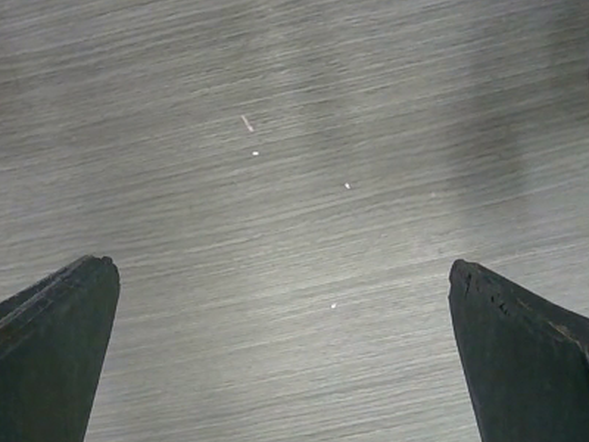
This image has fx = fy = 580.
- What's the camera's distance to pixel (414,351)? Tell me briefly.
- It's about 35.3 cm away.
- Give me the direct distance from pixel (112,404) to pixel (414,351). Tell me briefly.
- I get 19.1 cm.
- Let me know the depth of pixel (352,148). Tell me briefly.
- It's about 32.6 cm away.
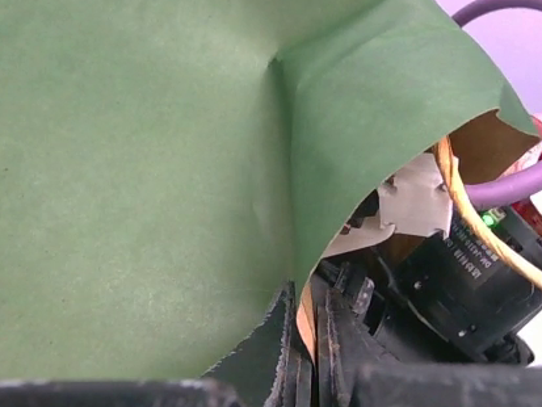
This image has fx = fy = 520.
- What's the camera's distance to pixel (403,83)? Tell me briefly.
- It's about 13.7 cm away.
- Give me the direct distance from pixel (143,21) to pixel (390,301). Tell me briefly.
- I get 14.7 cm.
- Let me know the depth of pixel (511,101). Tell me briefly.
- It's about 14.0 cm away.
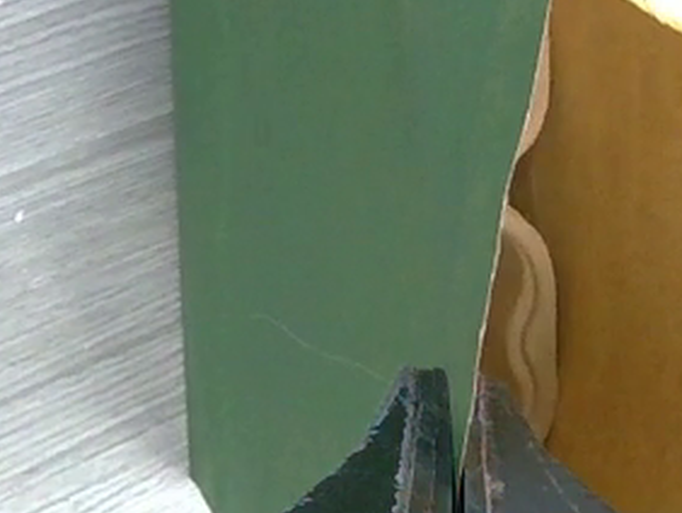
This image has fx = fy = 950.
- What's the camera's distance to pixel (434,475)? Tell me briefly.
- It's about 10.3 cm away.
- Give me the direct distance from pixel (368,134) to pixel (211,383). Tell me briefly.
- I get 15.8 cm.
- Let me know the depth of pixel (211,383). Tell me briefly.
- It's about 31.1 cm away.
